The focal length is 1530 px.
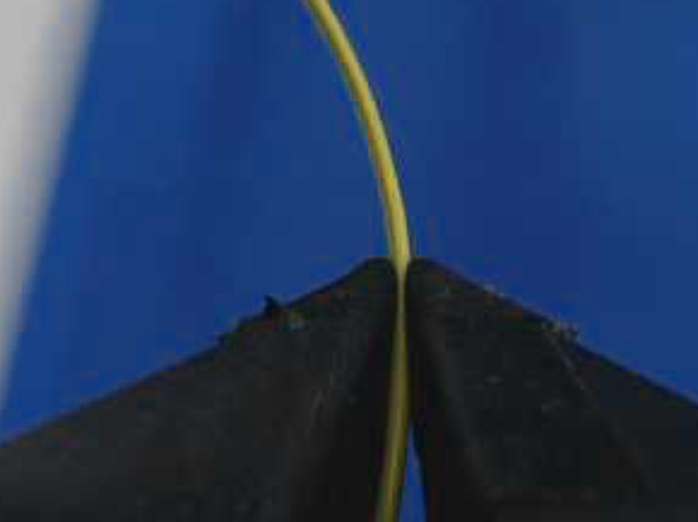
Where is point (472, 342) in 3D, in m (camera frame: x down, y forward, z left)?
(0.006, 0.116, -0.009)

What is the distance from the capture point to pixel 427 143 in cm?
33.1

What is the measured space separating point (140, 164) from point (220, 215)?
0.75 inches

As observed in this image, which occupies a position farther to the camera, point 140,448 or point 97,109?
point 97,109

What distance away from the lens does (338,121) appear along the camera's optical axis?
327 mm

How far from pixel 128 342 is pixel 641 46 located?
140 mm

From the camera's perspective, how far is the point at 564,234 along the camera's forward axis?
0.34m

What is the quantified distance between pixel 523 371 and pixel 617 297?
0.24m

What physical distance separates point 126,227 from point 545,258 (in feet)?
0.30

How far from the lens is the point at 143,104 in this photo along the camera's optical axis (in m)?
0.31

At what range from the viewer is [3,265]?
11.53 inches

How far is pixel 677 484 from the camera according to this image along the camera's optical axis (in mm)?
80

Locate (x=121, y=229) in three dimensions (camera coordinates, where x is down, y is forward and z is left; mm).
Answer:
(-6, 305, 45)

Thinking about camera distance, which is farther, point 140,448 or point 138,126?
point 138,126

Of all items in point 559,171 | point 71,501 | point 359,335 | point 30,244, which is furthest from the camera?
point 559,171

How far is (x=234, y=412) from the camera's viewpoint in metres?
0.10

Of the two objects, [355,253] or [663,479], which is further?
[355,253]

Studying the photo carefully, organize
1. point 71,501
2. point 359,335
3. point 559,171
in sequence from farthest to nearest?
1. point 559,171
2. point 359,335
3. point 71,501

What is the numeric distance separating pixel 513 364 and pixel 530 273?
0.23 metres

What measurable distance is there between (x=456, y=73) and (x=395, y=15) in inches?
0.72

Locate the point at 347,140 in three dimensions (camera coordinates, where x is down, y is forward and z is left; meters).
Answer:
(-0.026, 0.326, 0.000)

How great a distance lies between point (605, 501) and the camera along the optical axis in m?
0.08

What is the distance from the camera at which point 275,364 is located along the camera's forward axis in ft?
0.36
